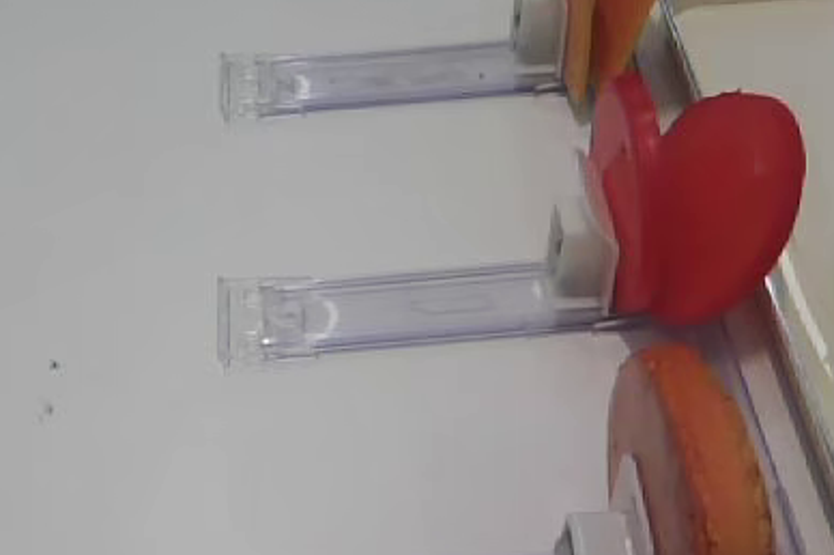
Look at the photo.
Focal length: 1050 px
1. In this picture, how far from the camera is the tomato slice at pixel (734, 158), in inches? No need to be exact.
13 in.
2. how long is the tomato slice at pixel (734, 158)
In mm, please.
74 mm.
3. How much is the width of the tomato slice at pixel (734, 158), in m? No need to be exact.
0.04 m.
